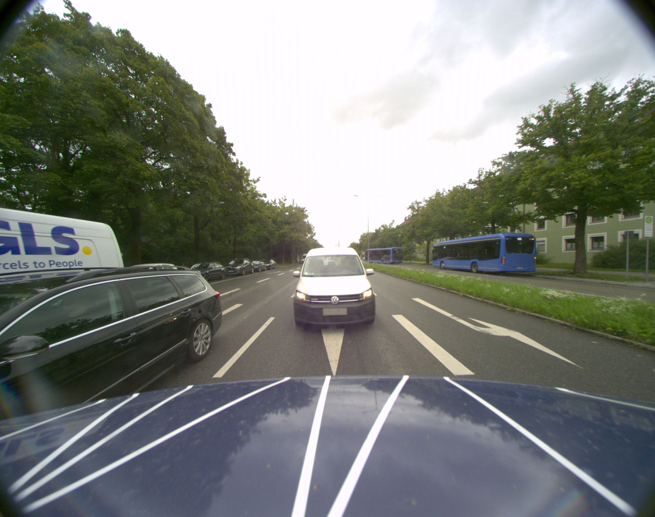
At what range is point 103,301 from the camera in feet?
7.57

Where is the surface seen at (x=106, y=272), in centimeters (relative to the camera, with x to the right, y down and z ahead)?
(-544, 28, 562)

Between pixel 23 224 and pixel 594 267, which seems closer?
pixel 23 224

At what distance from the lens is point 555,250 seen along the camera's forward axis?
28639 mm

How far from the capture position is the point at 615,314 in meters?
4.10

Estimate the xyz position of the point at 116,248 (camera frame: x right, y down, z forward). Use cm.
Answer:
(-558, -34, 603)

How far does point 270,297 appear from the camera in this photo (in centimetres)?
980

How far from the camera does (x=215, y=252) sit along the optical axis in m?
32.8

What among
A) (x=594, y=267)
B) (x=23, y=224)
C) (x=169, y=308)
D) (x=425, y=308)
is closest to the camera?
(x=169, y=308)

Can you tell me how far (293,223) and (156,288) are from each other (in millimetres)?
41864

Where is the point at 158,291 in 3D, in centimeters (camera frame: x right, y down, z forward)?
(-227, 41, 307)

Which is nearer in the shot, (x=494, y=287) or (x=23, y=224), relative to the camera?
(x=23, y=224)

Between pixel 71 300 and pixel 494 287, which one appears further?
pixel 494 287

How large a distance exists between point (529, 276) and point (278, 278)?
19.8 metres

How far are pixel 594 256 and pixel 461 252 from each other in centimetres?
1048

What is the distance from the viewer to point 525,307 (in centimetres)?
554

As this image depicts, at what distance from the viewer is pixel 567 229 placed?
89.3 ft

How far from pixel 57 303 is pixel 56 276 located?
390cm

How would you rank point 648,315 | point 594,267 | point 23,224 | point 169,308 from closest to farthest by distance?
point 169,308
point 648,315
point 23,224
point 594,267

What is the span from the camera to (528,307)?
5.43 metres

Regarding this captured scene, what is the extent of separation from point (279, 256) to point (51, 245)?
58.7 m

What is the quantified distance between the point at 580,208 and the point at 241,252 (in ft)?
132

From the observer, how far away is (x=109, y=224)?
895 inches
